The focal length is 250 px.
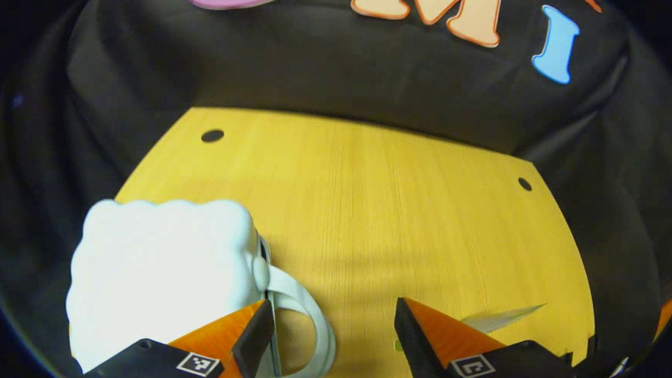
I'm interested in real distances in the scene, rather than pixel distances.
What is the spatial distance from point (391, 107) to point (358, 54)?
0.626ft

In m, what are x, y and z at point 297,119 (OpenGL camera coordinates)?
(-0.105, 0.217, -0.640)

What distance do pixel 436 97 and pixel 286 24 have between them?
42.9 cm

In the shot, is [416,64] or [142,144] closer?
[416,64]

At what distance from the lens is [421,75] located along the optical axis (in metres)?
0.526

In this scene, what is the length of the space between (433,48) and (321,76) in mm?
283

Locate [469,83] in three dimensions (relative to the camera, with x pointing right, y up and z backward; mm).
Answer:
(347, 322, -520)

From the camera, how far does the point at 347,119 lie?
2.167 ft

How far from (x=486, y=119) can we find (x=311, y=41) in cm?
53.5

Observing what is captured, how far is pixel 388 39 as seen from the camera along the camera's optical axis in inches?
17.69

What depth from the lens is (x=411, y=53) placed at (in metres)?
0.474

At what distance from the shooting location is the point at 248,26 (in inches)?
16.40

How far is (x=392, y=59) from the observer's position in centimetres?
49.6

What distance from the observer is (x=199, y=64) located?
1.627 feet

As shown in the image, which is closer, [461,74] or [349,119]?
[461,74]

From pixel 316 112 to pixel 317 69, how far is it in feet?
0.468

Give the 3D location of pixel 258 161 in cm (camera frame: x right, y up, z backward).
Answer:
(-16.4, 6.8, -50.2)

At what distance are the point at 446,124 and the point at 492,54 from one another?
277 millimetres

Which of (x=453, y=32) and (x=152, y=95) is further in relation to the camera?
(x=152, y=95)

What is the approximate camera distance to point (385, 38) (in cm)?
44.9

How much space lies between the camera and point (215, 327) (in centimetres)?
9.4
